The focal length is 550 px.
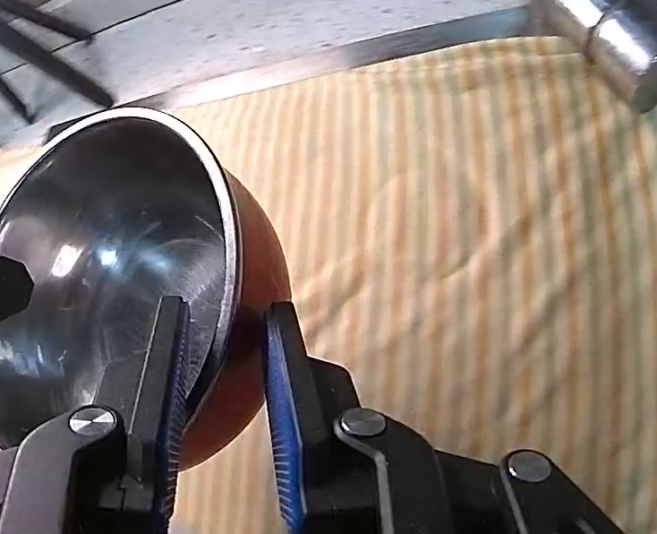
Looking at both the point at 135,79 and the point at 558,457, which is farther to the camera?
the point at 135,79

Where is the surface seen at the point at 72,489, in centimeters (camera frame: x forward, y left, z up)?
(6.4, 3.2, -3.1)

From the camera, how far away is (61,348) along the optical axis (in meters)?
0.171

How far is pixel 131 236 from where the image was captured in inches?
6.79

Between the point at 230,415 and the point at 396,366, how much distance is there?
107 millimetres

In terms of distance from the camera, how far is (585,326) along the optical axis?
19.8 centimetres

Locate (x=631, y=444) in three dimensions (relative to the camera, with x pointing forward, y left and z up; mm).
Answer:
(180, -116, -70)

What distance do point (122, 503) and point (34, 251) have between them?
12.9cm

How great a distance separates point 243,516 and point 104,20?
16.01 inches

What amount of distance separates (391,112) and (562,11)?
96 millimetres

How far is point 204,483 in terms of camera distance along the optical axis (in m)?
0.239

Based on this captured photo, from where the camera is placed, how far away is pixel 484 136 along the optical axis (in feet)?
0.770

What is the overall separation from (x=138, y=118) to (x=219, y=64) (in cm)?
23.7

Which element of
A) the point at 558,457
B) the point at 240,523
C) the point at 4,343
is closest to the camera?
the point at 4,343

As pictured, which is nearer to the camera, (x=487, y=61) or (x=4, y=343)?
(x=4, y=343)

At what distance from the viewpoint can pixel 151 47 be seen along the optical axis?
15.60 inches

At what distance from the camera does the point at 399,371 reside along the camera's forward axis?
22.2 centimetres

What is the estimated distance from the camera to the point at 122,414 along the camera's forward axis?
3.22 inches

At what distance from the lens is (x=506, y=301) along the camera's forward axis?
21.3 centimetres

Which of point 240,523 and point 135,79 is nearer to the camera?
point 240,523

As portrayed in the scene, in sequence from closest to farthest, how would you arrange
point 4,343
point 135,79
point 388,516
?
point 388,516 → point 4,343 → point 135,79

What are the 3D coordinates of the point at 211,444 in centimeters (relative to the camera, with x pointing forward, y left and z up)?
(13.2, 2.7, -4.5)

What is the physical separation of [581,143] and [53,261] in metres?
0.212
